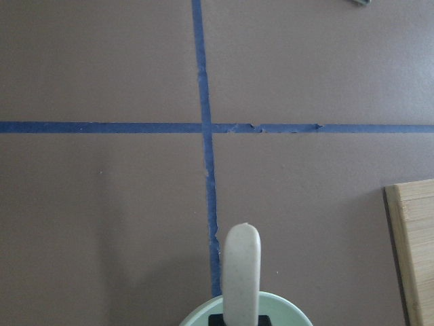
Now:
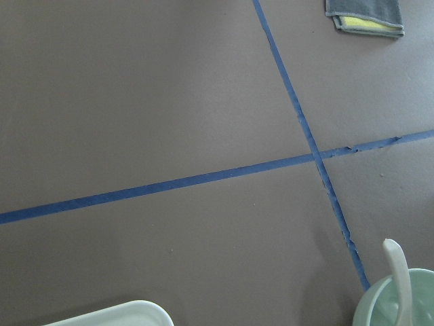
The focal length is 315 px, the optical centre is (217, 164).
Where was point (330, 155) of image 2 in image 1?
[224, 131]
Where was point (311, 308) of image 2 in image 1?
[139, 307]
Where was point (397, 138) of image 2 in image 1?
[317, 126]
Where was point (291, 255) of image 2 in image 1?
[133, 242]
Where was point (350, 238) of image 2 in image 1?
[215, 235]
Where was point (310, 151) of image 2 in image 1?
[200, 121]
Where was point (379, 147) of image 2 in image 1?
[291, 133]
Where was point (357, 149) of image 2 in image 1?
[262, 130]
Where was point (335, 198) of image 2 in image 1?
[212, 184]
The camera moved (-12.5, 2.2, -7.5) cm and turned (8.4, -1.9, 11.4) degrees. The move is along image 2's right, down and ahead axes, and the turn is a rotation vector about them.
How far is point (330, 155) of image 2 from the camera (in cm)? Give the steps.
In image 1: (224, 131)
Lens distortion: small
Corrected for the turn = (224, 131) rotated by (-8.4, 1.9, -11.4) degrees = (232, 175)
Shift in x = 232 − 330 = -98 px
Pixels from centre = 232 − 217 = 15 px
Depth = (focal length × move right − pixels from centre × move ahead) / shift = (315 × (-12.5) − 15 × (-7.5)) / (-98) = (-3937.5 − (-112.5)) / (-98) = -3825 / (-98) = 39.0 cm
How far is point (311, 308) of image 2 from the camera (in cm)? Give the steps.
In image 1: (139, 307)
Lens distortion: small
Corrected for the turn = (139, 307) rotated by (-8.4, 1.9, -11.4) degrees = (181, 379)
Shift in x = 181 − 311 = -130 px
Pixels from centre = 181 − 217 = -36 px
Depth = (focal length × move right − pixels from centre × move ahead) / shift = (315 × (-12.5) − (-36) × (-7.5)) / (-130) = (-3937.5 − 270) / (-130) = -4207.5 / (-130) = 32.4 cm
